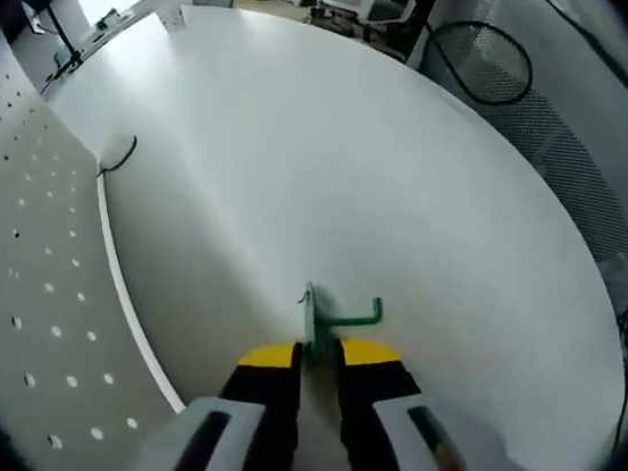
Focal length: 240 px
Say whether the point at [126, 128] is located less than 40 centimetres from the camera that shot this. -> yes
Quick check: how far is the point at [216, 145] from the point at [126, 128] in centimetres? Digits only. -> 16.7
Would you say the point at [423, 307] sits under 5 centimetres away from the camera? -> no
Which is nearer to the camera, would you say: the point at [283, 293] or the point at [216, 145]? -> point at [283, 293]
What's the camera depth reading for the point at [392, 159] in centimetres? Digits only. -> 16.3
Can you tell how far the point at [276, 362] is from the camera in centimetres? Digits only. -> 8.3
